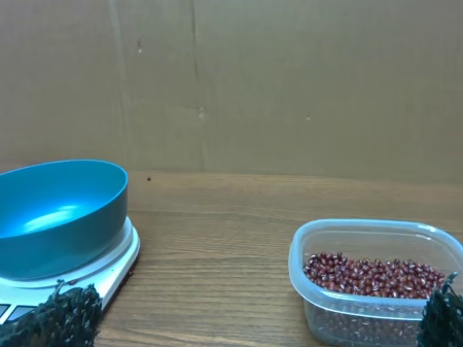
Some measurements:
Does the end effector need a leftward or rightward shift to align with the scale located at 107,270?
Left
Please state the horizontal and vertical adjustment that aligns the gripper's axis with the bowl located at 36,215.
Left: 274 mm, down: 128 mm
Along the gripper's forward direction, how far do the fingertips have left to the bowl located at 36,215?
271 mm
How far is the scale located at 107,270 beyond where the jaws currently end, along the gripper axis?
207 mm
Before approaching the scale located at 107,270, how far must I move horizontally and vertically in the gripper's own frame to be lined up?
Left: 166 mm, down: 157 mm
